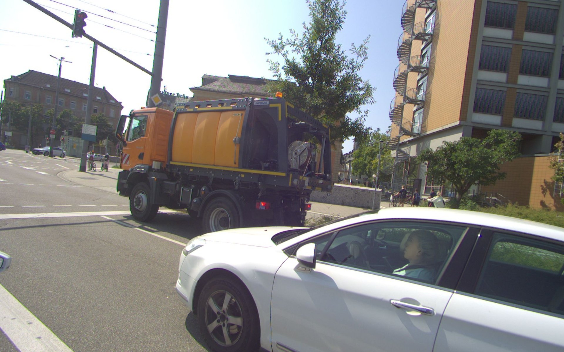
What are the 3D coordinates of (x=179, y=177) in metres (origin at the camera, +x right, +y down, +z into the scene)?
(-3.05, -0.20, 8.52)

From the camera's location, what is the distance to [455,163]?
23.4 m

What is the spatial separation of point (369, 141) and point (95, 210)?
8043mm

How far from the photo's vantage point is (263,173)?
5.55 meters

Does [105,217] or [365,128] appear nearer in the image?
[105,217]

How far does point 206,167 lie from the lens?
6435 millimetres

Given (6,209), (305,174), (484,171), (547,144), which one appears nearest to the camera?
(305,174)

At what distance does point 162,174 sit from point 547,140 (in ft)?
103

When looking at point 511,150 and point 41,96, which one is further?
point 41,96

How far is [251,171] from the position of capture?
5.71 meters

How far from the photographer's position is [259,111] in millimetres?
6071

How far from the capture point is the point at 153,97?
1307 cm

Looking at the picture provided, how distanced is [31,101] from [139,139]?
89.0m

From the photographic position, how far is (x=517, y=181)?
23267mm

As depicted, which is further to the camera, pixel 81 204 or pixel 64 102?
pixel 64 102

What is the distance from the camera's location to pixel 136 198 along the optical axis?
25.5 ft

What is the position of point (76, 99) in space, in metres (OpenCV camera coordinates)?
(-55.93, -21.99, 78.50)

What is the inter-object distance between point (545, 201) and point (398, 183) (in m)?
13.3

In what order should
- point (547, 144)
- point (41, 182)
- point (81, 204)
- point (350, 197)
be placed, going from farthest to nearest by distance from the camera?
point (547, 144)
point (350, 197)
point (41, 182)
point (81, 204)

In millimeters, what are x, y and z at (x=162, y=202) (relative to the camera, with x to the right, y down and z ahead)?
(-3113, 460, 7502)

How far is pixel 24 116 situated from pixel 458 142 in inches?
3215

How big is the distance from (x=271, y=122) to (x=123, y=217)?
5015mm

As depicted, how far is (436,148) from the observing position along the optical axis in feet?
96.1
